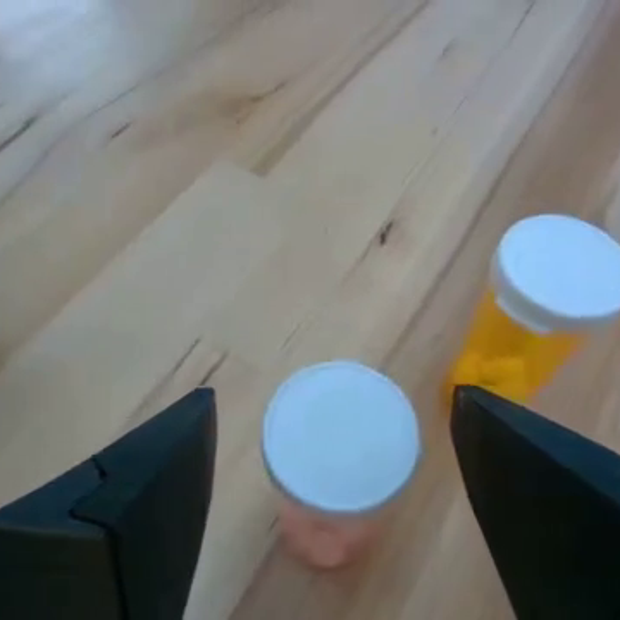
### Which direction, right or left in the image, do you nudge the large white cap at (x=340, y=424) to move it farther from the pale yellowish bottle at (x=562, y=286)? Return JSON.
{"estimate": "left"}

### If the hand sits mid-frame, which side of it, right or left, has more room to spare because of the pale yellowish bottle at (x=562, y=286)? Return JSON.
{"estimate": "left"}

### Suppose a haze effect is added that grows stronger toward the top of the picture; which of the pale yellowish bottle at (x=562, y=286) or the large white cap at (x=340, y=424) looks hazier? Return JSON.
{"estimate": "the pale yellowish bottle"}

